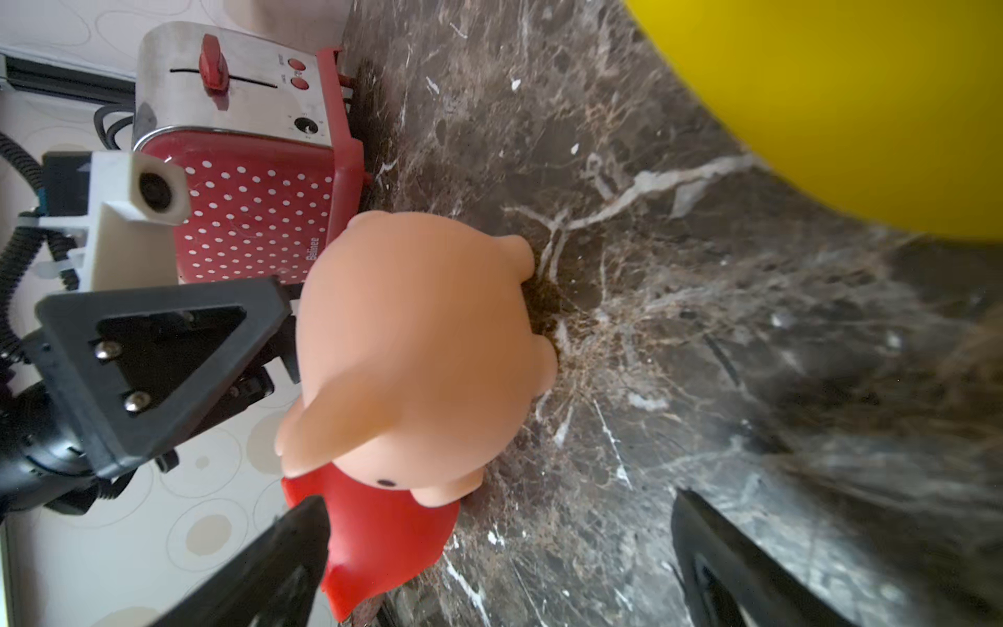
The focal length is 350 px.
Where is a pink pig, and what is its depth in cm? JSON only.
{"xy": [426, 364], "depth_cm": 11.7}
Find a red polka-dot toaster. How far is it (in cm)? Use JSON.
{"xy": [238, 101], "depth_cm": 31.8}
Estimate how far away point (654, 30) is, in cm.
11.5
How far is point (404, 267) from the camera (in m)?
0.12
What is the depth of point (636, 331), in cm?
13.2
